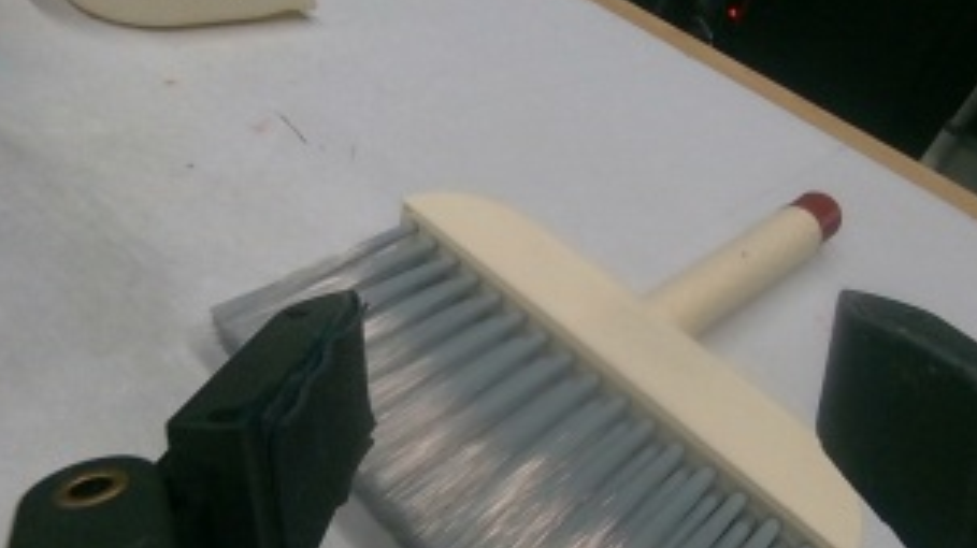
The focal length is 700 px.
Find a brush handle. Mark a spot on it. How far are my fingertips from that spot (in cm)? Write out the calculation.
Where the fingertips would meet: at (596, 356), depth ~ 11.2 cm
Brush handle: at (740, 272), depth ~ 24.4 cm
Forward = object depth - fingertip depth = 24.4 - 11.2 = 13.2 cm
Right of the fingertips ~ 6.1 cm
Down from the fingertips ~ -2.1 cm
Distance = sqrt(forward**2 + right**2 + down**2) = sqrt(13.2**2 + 6.1**2 + (-2.1)**2) = 14.7 cm
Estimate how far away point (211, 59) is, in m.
0.298
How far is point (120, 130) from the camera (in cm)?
24.5
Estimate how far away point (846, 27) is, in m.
1.701
